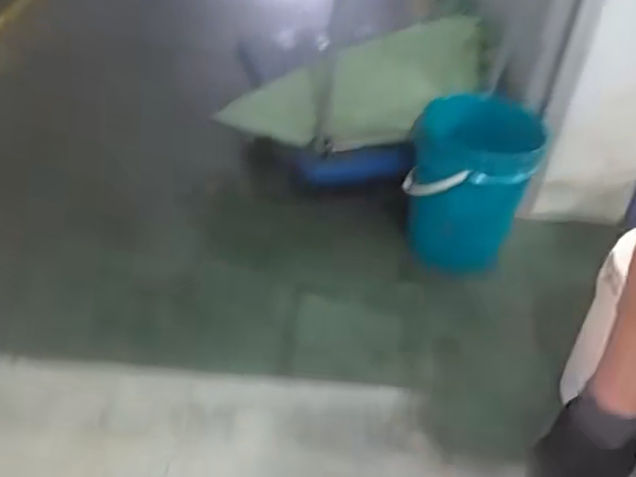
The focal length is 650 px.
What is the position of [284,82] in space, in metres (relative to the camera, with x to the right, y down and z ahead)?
(-0.083, -0.394, 1.624)

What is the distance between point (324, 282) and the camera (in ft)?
5.279

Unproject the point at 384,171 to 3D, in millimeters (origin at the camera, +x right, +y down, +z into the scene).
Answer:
(177, -176, 1706)

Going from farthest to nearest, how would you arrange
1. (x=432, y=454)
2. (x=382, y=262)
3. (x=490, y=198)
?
(x=382, y=262)
(x=490, y=198)
(x=432, y=454)

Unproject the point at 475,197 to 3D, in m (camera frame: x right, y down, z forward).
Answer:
(0.359, -0.093, 1.471)

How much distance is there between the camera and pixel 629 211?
1869 mm

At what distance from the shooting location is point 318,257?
164.6 centimetres

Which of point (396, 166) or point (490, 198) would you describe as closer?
point (490, 198)

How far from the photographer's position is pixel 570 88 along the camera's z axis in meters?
1.617

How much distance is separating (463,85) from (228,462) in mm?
1064

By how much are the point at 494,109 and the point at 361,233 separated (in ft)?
1.538

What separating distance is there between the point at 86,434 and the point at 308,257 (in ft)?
2.235

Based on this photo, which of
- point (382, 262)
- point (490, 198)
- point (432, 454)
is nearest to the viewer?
point (432, 454)

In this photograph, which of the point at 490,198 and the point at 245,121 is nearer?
the point at 490,198

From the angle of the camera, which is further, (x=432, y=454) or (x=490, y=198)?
(x=490, y=198)

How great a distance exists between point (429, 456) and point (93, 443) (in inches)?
24.77

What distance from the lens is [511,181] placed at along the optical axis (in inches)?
57.00

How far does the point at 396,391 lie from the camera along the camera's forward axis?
1344mm

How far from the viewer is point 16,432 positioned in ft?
3.864

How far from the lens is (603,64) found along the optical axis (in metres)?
1.579

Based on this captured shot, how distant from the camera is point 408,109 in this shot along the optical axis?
5.468 feet

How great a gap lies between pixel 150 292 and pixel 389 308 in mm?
578

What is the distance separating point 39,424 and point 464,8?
1.629m
